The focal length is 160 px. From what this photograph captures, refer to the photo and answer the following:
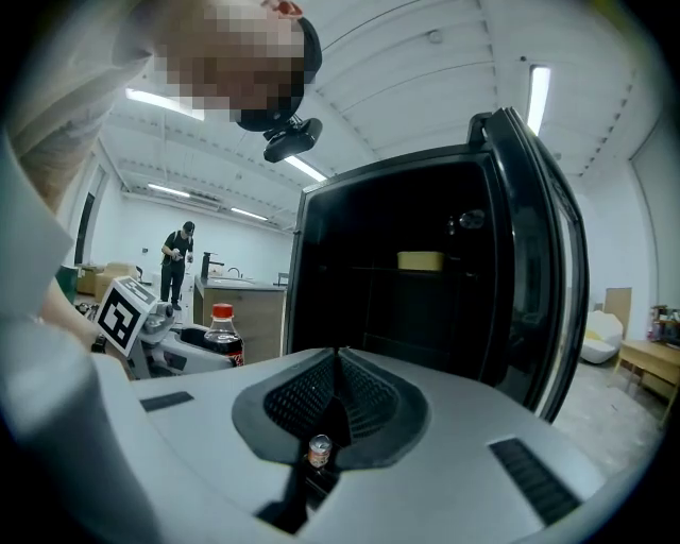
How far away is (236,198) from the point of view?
4039 mm

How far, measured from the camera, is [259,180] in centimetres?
337.7

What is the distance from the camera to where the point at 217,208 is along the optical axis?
434.7 centimetres

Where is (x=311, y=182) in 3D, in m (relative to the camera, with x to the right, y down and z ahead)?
(-0.673, -1.999, 3.444)

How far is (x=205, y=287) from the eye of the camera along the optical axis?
63.7 cm

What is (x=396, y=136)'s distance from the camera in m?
1.918

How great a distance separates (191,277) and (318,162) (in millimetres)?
5163

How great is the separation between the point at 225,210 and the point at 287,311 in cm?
605.9

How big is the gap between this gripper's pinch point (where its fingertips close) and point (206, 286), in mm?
837

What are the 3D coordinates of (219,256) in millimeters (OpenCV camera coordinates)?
(-4094, -401, 4683)

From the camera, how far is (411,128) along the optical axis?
1702mm

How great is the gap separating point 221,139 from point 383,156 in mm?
2843

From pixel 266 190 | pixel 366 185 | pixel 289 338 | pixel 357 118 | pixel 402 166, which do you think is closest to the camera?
pixel 402 166

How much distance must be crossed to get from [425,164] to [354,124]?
2.463 meters

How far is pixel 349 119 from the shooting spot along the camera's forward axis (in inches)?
67.77

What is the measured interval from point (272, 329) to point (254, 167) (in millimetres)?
3325

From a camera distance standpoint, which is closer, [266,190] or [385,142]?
[385,142]

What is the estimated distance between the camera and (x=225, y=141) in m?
2.027

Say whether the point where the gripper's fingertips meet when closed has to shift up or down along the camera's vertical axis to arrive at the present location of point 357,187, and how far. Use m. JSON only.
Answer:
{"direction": "up", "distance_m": 0.201}

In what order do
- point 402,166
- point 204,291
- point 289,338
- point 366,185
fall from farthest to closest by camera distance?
point 204,291, point 289,338, point 366,185, point 402,166

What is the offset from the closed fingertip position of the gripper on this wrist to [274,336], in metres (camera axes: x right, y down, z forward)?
(-0.423, 0.387, 0.852)

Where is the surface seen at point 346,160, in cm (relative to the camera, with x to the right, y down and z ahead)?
(10.9, -195.5, 261.3)

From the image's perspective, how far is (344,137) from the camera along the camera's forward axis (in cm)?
183.3

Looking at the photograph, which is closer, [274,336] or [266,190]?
[274,336]

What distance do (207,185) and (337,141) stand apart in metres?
3.788

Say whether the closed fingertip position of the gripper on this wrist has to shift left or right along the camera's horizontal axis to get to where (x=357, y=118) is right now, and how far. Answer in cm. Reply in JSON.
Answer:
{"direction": "right", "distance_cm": 22.9}

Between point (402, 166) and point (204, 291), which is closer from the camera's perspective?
point (402, 166)
